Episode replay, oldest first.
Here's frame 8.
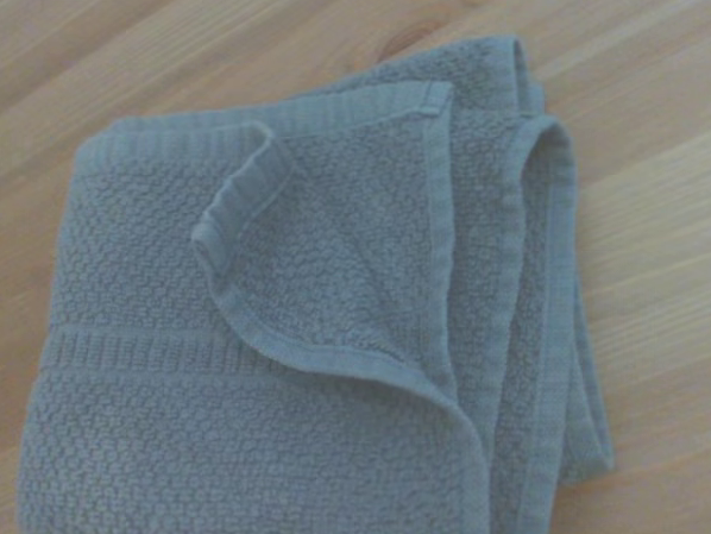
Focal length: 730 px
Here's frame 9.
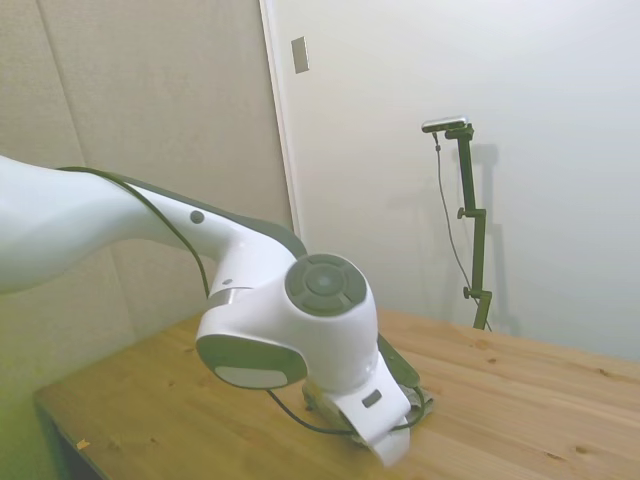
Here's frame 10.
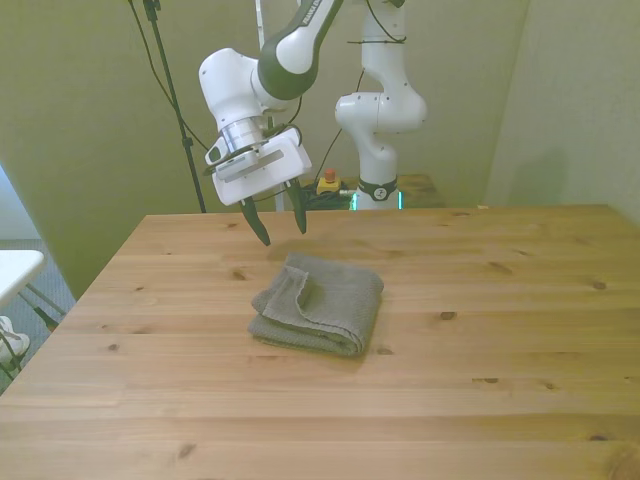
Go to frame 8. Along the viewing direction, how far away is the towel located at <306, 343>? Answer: The towel located at <306, 343> sits 22.4 centimeters from the camera.
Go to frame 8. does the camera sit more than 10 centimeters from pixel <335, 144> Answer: Yep
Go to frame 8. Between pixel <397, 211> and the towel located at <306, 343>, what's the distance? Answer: The distance separating pixel <397, 211> and the towel located at <306, 343> is roughly 5.2 centimeters.
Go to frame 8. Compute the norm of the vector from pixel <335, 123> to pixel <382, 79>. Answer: Taking depth into account, pixel <335, 123> and pixel <382, 79> are 2.8 centimeters apart.
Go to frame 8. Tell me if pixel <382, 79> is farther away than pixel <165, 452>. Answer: Yep
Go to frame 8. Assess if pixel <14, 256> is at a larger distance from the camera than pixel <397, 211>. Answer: Yep
